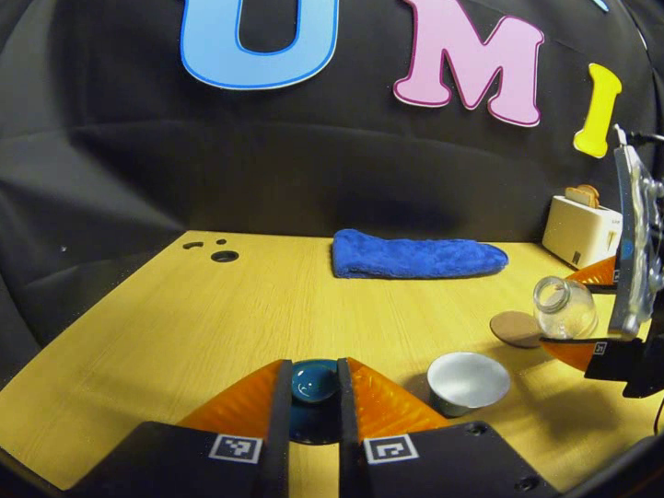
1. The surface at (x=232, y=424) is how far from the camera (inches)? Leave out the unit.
3.2
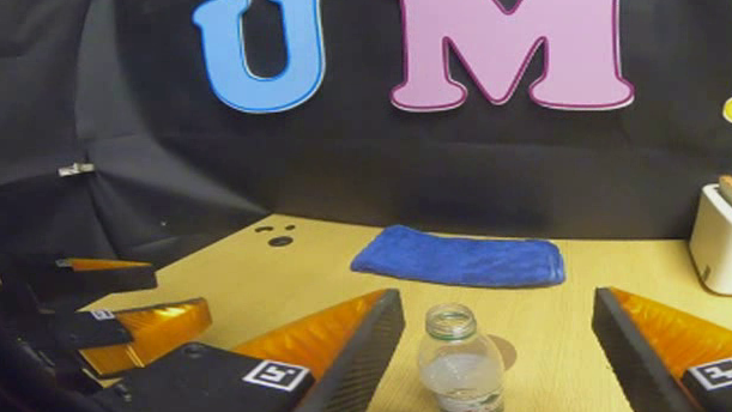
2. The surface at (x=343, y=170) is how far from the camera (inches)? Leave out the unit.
28.0
